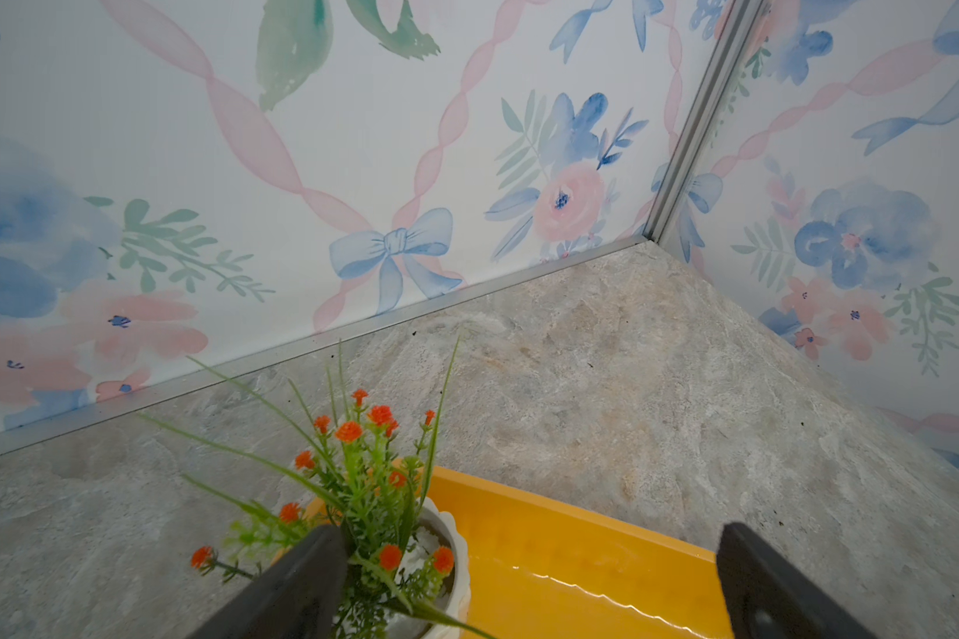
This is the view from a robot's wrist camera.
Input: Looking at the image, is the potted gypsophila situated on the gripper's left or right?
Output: left
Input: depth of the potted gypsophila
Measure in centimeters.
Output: 16.2
